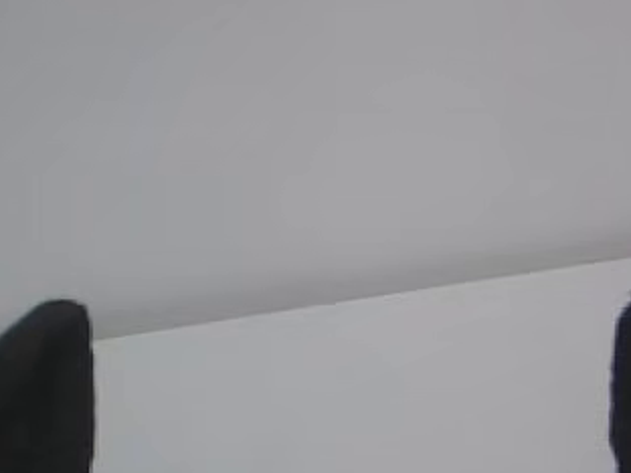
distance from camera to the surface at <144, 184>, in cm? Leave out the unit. 51
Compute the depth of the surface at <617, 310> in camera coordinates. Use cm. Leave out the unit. 52
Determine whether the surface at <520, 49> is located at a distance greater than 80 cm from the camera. no
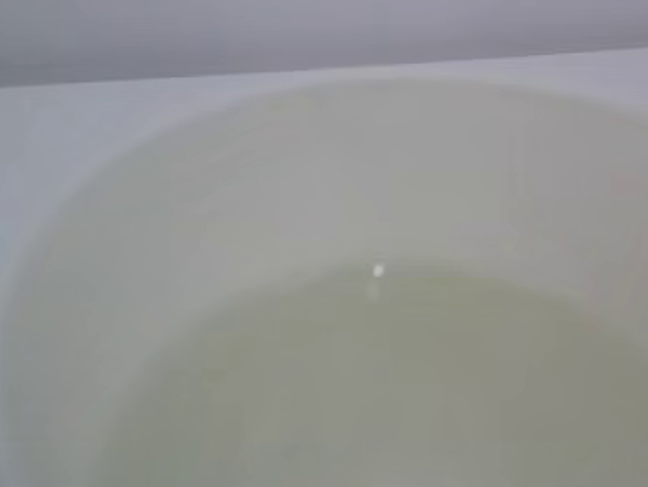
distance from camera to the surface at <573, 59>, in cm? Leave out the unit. 32
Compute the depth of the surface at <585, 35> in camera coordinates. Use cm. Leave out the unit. 35
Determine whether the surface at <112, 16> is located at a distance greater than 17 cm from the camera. yes
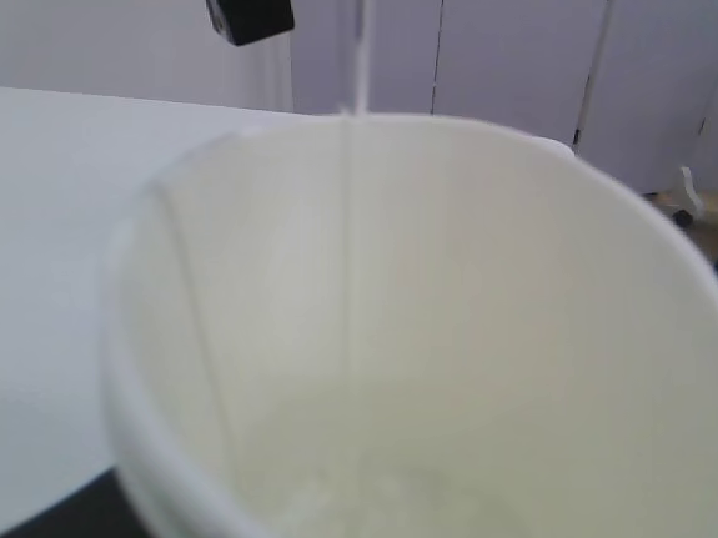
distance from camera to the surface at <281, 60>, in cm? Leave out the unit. 149
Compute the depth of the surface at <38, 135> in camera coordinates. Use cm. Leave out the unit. 53
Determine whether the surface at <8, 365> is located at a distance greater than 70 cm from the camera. no
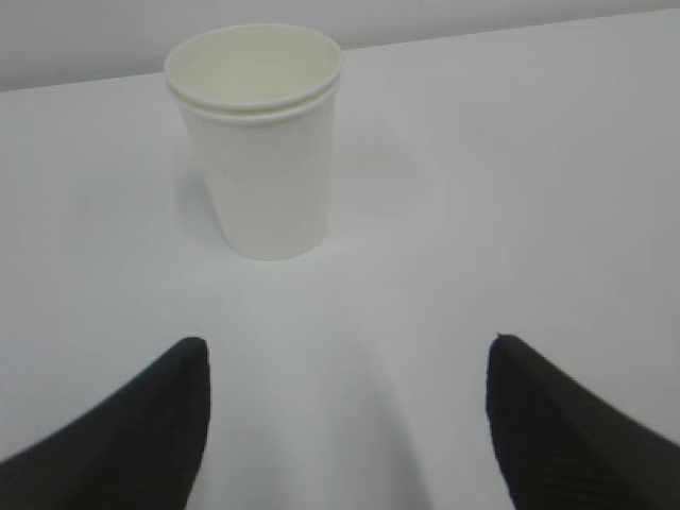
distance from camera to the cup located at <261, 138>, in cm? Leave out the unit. 19
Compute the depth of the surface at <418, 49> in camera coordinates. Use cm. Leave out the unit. 42
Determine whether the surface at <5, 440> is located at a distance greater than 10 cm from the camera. yes
